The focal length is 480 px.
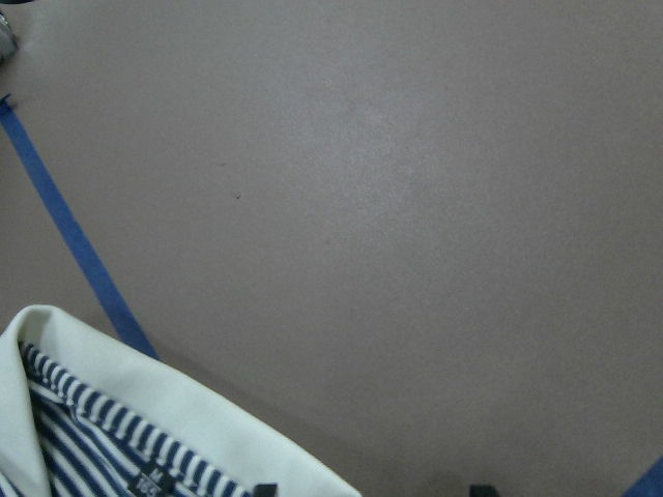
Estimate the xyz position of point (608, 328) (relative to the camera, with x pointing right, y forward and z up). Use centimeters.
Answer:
(9.8, 16.9, -2.9)

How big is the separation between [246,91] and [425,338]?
15.5cm

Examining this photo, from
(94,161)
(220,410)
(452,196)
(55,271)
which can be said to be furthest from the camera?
(94,161)

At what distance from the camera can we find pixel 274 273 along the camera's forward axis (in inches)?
8.09

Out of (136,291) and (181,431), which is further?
(136,291)

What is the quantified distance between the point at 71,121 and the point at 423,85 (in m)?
0.19

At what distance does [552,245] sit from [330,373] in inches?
3.87

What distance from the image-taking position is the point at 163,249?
0.727 feet

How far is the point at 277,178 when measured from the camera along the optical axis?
0.22 metres

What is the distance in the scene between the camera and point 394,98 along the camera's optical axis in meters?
0.23

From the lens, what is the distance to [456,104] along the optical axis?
21.8 centimetres

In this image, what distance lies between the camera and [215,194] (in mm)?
228

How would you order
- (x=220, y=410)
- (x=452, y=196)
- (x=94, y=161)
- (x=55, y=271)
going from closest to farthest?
(x=220, y=410), (x=452, y=196), (x=55, y=271), (x=94, y=161)

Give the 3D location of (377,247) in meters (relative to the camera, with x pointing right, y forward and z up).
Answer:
(0.019, 0.200, 0.000)

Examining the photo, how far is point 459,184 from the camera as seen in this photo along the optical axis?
0.665 feet

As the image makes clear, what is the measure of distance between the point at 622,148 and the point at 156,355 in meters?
0.21

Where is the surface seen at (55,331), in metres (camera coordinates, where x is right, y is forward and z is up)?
(-0.117, 0.201, -0.036)

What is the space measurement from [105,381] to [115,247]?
0.07 meters

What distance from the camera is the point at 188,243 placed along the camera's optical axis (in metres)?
0.22

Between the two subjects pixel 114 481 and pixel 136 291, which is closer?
pixel 114 481

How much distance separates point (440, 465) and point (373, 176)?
119 mm

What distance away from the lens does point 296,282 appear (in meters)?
0.20

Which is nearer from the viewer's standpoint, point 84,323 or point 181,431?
point 181,431
